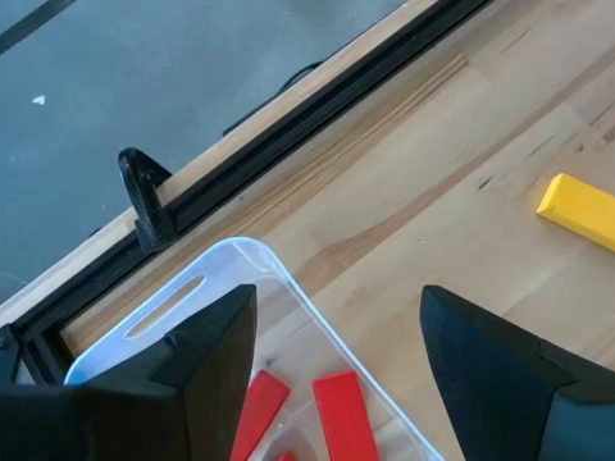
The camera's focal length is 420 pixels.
What's the camera's distance to the spot at pixel (218, 265)? Report lengths in cm. A rough figure will do. Write numbers in words.
twenty-four centimetres
What distance separates the spot at pixel (48, 104) from the camera? Report lengths in cm. A rough figure will do. Write numbers in words.
one hundred thirty-nine centimetres
If I drew a straight line from the spot at pixel (463, 32) to the spot at pixel (218, 265), how long would it be? Report lengths in cm. A rough figure will do. Write numbers in words.
twenty-six centimetres
For the spot at pixel (377, 247) and the spot at pixel (176, 56), which is farther from the camera?
the spot at pixel (176, 56)
